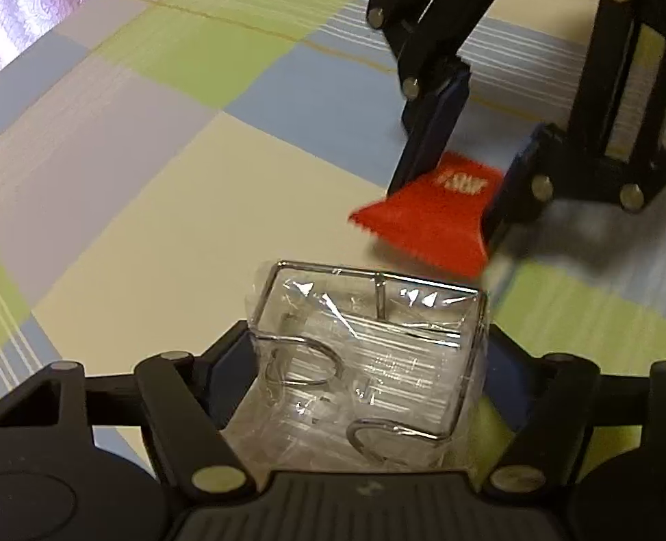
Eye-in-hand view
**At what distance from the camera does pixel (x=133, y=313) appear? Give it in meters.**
Estimated at 0.20 meters.

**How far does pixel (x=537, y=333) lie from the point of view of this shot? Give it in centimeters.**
16 centimeters or so.

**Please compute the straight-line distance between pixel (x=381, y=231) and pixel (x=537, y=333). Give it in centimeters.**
My estimate is 6 centimeters.

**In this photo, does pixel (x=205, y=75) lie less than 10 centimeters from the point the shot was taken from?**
no

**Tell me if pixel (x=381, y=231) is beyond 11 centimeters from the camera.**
yes

